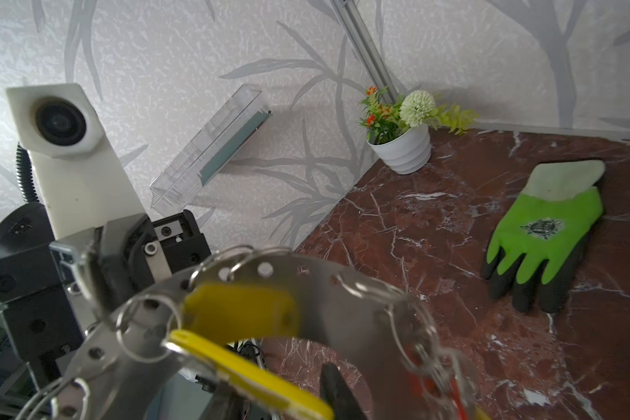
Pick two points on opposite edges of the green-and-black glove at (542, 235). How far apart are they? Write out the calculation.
Actual span ≈ 23.9 cm
Endpoints: (513, 305), (573, 162)
Span in the image = sqrt((573 - 513)^2 + (305 - 162)^2) = 155 px
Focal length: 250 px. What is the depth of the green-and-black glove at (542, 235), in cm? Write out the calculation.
Depth = focal length * actual span / span in the image = 250 * 23.9 / 155 = 38.5 cm
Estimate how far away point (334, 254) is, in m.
0.660
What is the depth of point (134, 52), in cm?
56.5
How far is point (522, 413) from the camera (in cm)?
29.9
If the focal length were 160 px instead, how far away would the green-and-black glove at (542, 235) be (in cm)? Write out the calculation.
Depth = focal length * actual span / span in the image = 160 * 23.9 / 155 = 24.7 cm
